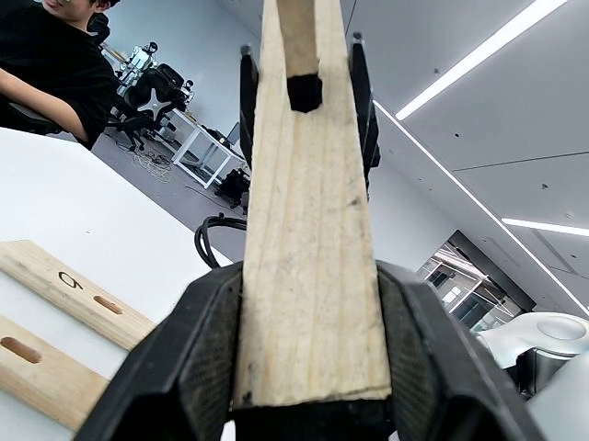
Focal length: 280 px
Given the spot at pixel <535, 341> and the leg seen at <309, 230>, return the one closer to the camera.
The leg seen at <309, 230>
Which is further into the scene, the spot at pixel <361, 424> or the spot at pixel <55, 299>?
The spot at pixel <55, 299>
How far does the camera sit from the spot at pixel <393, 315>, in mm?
72mm
